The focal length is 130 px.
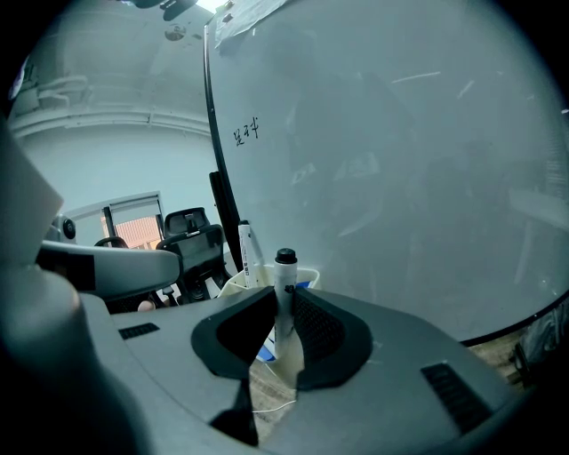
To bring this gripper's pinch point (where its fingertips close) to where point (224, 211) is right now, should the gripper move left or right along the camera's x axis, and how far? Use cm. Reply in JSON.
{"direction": "left", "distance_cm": 9.1}

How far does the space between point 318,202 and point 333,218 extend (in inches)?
0.84

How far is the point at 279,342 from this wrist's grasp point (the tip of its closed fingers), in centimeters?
5.5

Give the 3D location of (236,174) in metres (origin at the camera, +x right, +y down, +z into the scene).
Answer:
(-0.070, -0.073, 0.182)

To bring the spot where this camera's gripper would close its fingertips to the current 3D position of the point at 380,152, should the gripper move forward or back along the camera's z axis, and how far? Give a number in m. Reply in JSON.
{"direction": "back", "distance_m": 0.020}

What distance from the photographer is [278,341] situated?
100mm

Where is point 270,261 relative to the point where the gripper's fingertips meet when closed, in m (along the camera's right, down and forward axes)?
(-0.013, 0.000, 0.084)

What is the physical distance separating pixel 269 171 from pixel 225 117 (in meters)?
0.13

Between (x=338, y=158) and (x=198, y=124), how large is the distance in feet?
9.24

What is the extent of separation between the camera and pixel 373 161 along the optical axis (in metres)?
0.09

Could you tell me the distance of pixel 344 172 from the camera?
108 mm

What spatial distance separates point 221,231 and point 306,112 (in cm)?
107.7

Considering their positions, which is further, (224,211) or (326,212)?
(224,211)

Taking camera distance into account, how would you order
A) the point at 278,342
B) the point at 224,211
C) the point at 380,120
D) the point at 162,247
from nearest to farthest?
the point at 380,120 → the point at 278,342 → the point at 224,211 → the point at 162,247

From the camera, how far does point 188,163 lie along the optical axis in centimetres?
183.9

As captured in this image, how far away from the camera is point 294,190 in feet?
0.46

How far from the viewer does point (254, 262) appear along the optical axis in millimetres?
199

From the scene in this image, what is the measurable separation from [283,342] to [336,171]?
16.3cm

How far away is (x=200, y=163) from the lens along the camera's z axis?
2010mm

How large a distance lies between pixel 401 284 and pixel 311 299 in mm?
98

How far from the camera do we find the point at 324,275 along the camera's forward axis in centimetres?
14.6

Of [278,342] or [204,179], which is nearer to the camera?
[278,342]

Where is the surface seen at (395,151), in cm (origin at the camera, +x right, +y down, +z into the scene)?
(8.7, -5.8, 8.0)

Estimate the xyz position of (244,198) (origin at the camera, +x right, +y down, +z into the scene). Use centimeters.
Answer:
(-5.8, -3.8, 18.5)

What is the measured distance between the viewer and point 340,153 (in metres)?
0.10

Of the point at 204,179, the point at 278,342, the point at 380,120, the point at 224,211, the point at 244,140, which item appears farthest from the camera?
the point at 204,179

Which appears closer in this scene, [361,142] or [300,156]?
[361,142]
